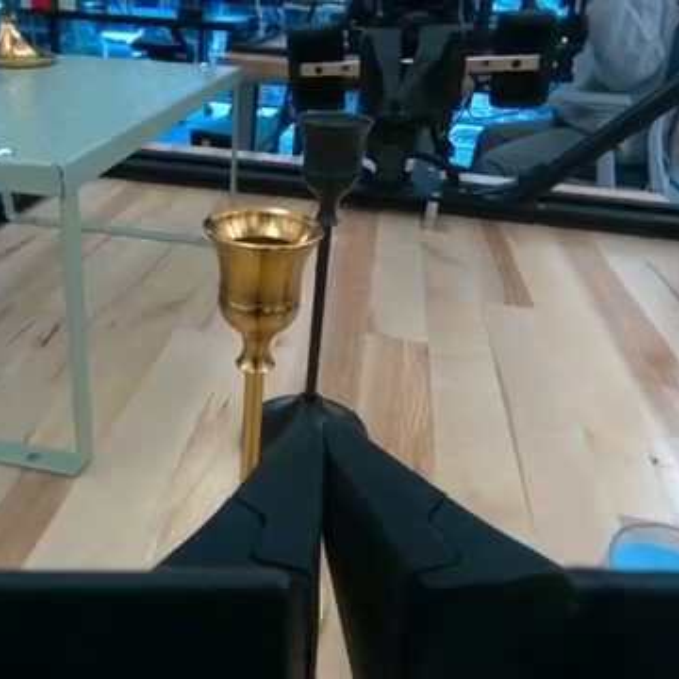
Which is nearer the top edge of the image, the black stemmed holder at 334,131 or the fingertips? The black stemmed holder at 334,131.
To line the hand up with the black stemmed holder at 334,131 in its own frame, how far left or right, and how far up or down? Right 17 mm and up 53 mm.
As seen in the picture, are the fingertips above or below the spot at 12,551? Above.
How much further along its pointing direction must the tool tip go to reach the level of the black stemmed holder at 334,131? Approximately 169 mm.
